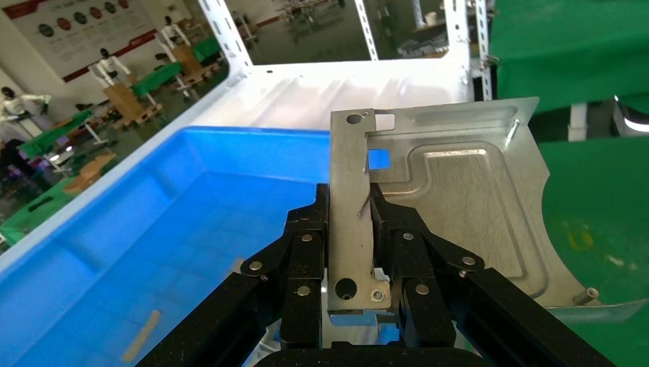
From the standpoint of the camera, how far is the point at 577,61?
1134 mm

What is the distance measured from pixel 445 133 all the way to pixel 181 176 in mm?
363

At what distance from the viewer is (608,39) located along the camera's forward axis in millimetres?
1074

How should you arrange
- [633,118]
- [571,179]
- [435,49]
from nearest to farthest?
[571,179]
[633,118]
[435,49]

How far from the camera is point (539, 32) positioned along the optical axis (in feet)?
4.190

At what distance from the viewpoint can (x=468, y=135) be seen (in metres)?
0.203

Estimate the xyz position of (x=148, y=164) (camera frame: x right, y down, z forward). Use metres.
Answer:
(-0.218, -0.028, 0.409)

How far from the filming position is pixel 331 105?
1.948 feet

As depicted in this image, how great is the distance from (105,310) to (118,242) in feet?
0.255

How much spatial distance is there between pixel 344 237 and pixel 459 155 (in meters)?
0.098

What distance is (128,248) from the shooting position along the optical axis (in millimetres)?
388

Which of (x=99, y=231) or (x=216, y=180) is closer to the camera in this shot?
(x=99, y=231)

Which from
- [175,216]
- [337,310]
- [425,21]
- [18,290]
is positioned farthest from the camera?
[425,21]

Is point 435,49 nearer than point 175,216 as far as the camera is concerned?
No

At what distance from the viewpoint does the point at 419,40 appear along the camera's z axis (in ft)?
6.091

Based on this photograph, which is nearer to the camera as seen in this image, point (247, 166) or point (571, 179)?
point (247, 166)

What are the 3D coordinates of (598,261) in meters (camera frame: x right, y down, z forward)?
(0.423, 0.115, 0.510)

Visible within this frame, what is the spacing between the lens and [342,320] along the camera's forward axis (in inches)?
5.18

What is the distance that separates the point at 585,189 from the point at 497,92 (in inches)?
35.25

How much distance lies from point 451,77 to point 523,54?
0.849 metres

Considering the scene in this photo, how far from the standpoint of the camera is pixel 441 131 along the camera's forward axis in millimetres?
204

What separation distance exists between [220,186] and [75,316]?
8.14 inches

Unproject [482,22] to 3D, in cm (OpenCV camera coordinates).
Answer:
(61.4, -64.6, 129.0)
